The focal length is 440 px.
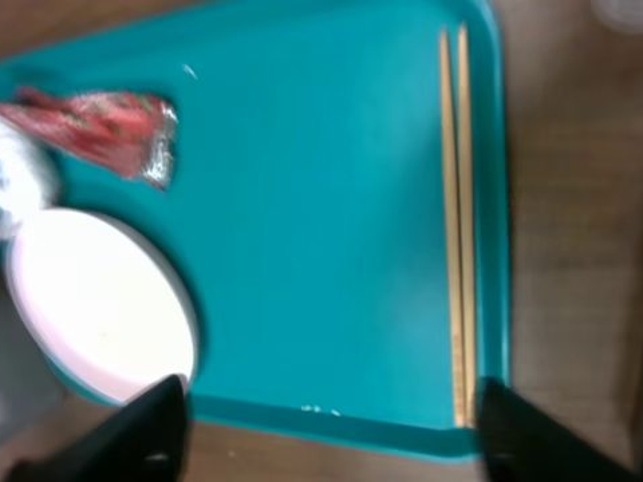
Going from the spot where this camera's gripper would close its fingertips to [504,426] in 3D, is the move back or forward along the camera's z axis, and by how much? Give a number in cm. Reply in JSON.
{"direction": "back", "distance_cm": 1.8}

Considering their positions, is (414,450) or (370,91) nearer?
(370,91)

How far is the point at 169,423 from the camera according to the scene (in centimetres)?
8.4

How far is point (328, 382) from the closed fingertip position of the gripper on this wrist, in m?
0.243

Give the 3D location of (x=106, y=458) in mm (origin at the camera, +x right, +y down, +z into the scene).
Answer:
(-31, 31, 62)

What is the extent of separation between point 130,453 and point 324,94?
0.212 metres

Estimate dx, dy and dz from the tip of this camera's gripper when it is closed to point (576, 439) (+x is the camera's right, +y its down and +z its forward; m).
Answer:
(0.037, -0.004, -0.030)

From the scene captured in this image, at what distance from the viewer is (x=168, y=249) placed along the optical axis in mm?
333

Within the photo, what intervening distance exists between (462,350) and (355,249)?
0.092m

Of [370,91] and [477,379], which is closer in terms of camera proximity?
[370,91]

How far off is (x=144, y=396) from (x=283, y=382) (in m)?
0.276

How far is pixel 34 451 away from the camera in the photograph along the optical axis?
559 mm

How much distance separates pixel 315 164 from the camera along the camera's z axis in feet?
0.859

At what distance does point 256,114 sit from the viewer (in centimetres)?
26.3

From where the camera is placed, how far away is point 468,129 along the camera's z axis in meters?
0.222

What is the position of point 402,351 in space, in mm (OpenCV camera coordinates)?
(55, 74, 291)

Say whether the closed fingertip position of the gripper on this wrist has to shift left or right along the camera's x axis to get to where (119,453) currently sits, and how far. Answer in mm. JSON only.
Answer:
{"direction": "left", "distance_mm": 32}

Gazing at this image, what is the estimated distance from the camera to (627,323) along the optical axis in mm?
231

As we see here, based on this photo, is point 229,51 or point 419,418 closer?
point 229,51

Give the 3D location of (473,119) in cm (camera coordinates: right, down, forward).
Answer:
(7.8, -6.2, 21.9)

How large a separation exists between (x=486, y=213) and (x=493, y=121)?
0.161 feet

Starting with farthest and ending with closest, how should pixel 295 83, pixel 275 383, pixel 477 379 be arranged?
pixel 275 383
pixel 477 379
pixel 295 83

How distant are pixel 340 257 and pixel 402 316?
55 mm

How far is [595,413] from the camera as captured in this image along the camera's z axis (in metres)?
0.258

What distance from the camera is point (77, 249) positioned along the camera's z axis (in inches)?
14.31

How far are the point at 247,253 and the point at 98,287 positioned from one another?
6.14 inches

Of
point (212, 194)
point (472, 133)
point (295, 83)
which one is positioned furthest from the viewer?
point (212, 194)
